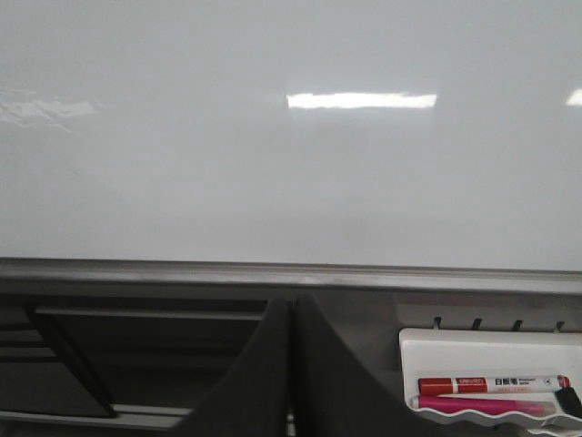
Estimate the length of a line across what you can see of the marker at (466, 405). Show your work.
Real size ≈ 13.5 cm
Edges: (409, 402), (555, 410)
Apparent size = √((555 - 409)² + (410 - 402)²) = 146 px
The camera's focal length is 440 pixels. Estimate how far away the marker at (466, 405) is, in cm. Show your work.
Distance = focal length · real size / apparent size = 440 · 13.5 / 146 = 40.7 cm
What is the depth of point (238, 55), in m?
0.337
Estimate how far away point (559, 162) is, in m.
0.326
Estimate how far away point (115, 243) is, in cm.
38.8
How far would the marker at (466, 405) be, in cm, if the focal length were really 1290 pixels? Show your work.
Distance = focal length · real size / apparent size = 1290 · 13.5 / 146 = 119.3 cm
